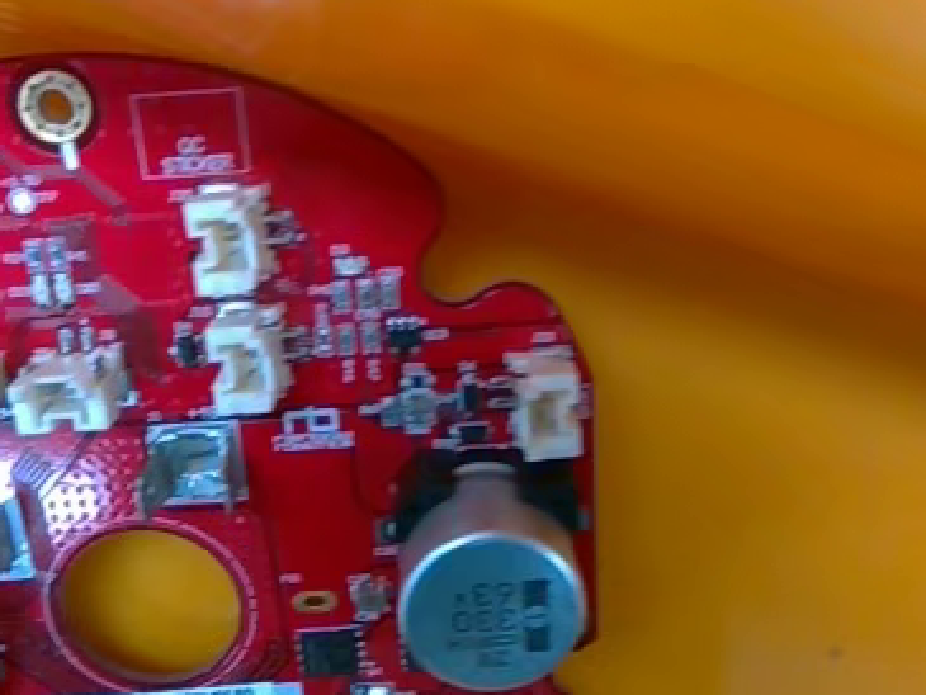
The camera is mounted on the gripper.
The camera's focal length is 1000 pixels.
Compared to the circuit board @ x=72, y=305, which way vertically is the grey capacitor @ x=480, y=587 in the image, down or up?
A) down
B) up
A)
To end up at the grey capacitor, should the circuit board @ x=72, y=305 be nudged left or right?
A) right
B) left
A)
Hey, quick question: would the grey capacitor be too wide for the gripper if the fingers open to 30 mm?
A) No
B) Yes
A)
